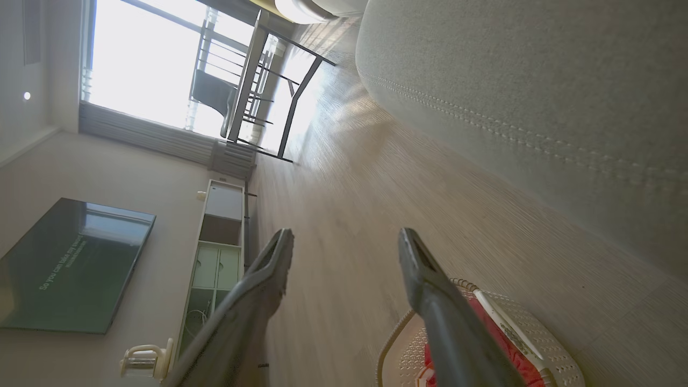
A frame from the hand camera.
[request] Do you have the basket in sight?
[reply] yes
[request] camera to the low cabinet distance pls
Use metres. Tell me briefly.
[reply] I'd say 1.99 metres.
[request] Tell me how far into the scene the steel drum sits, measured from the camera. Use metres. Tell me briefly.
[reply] This photo doesn't show any steel drum.
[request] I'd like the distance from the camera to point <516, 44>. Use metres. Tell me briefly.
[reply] Approximately 0.17 metres.
